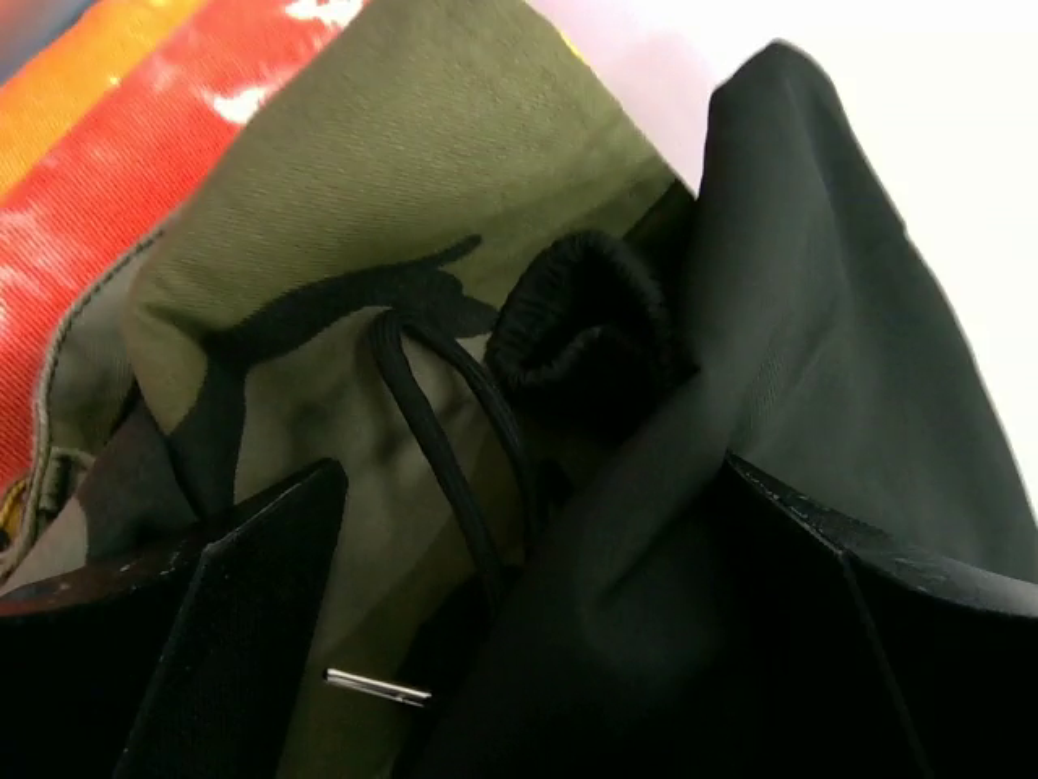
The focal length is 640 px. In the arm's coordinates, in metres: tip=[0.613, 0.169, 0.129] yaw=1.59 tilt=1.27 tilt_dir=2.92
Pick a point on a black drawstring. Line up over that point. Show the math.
Black drawstring: at (391, 325)
Spot straight below the gripper: (520, 471)
Error right in the picture ≈ -0.040 m
Error up in the picture ≈ 0.024 m
Picture right, in the arm's axes = (cos(yaw), sin(yaw)) = (cos(1.59), sin(1.59)) = (-0.019, 1.000)
Picture up, in the arm's axes = (-sin(yaw), cos(yaw)) = (-1.000, -0.019)
Move = error right × picture right + error up × picture up = -0.040 × (-0.019, 1.000) + 0.024 × (-1.000, -0.019) = (-0.023, -0.040) m
Goal = tip + move = (0.613, 0.169) + (-0.023, -0.040) = (0.590, 0.129) m
Length of the move = √((-0.023)² + (-0.040)²) = 0.046 m
Lined up to begin with (within 0.02 m)? 0.046 ≥ 0.02, so no
